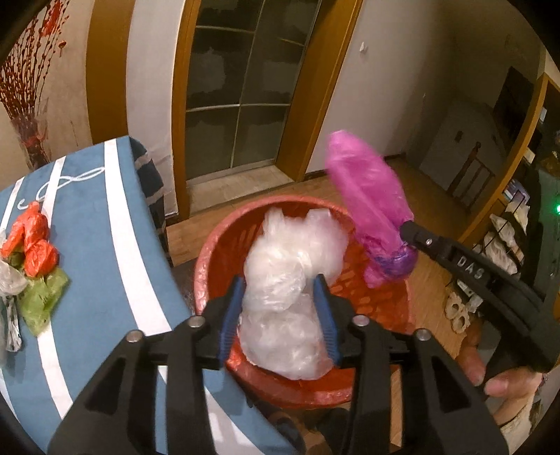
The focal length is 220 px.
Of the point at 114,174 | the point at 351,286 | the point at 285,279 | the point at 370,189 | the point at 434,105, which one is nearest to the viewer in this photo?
the point at 285,279

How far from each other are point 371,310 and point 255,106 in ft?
4.649

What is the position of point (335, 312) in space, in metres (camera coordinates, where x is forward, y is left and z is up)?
(0.084, -0.024, -0.035)

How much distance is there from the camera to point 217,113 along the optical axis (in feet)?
3.841

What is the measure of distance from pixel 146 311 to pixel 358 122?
204.5 cm

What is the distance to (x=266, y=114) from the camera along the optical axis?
1408 mm

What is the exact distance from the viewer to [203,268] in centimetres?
20.9

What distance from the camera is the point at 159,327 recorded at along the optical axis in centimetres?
14.8

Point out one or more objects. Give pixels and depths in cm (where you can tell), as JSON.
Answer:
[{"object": "desk", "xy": [97, 217], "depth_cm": 20.3}, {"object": "clear plastic bag", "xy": [290, 275]}, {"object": "orange basket", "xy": [210, 252], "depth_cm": 22.5}]

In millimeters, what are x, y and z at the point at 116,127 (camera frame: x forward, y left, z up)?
(590, 628, 393)

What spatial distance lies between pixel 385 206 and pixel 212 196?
4.436 ft

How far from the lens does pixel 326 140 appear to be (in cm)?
160.2

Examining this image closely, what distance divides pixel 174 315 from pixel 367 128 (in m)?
2.237

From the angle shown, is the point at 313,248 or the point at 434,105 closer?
the point at 313,248

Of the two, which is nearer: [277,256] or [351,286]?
[277,256]

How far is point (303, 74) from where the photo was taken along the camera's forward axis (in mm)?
1244

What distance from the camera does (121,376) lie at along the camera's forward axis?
0.044 metres

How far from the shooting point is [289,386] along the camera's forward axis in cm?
14.7
